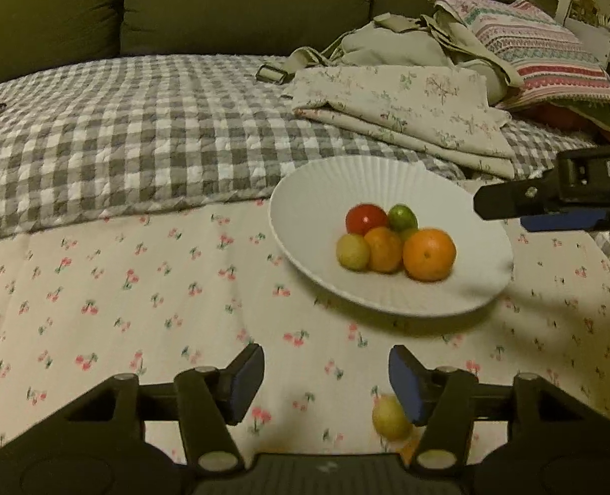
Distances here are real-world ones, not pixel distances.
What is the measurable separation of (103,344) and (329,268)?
17.3 cm

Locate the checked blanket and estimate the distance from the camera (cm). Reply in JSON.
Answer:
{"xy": [107, 130], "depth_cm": 33.3}

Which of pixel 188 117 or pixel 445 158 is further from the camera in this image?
pixel 445 158

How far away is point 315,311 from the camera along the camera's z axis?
267mm

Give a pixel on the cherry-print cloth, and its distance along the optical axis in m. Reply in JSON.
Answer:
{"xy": [83, 289], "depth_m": 0.256}

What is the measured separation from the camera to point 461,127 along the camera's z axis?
0.468 m

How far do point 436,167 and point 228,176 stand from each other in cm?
22.7

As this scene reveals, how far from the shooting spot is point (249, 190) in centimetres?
34.8

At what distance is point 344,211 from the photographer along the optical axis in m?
0.342

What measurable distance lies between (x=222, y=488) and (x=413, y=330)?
231 millimetres

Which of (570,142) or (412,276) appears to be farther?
(570,142)

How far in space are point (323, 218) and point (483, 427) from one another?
0.212 meters

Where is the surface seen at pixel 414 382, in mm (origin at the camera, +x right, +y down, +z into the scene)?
(33, 41, 104)

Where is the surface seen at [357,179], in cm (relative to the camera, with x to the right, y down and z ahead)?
(5.2, -6.9, 36.7)

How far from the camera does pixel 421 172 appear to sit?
0.370m

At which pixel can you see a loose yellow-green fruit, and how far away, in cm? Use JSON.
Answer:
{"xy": [390, 419], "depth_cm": 19.0}

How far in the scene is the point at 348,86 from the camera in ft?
1.667

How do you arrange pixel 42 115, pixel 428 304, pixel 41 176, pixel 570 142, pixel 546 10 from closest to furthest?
pixel 428 304
pixel 41 176
pixel 42 115
pixel 570 142
pixel 546 10

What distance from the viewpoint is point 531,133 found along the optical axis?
51.1cm

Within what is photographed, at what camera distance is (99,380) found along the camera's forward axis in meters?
0.203
